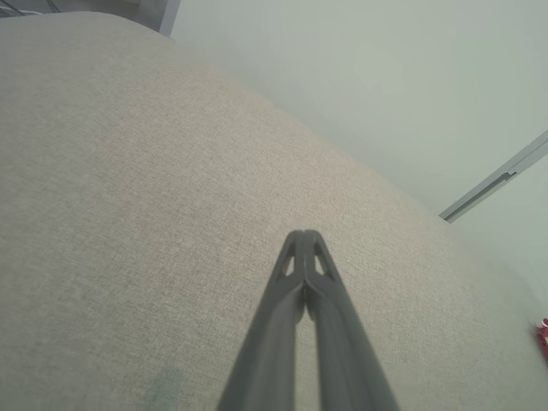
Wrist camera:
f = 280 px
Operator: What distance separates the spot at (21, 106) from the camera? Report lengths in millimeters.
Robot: 231 mm.
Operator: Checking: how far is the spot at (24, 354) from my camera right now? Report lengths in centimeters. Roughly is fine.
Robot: 14 cm.
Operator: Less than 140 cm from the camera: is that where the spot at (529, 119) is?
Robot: Yes.
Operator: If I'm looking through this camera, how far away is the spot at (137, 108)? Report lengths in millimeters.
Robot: 288 mm.
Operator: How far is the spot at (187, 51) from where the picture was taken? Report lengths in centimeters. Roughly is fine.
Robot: 45 cm.
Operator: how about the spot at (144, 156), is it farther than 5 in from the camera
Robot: Yes.
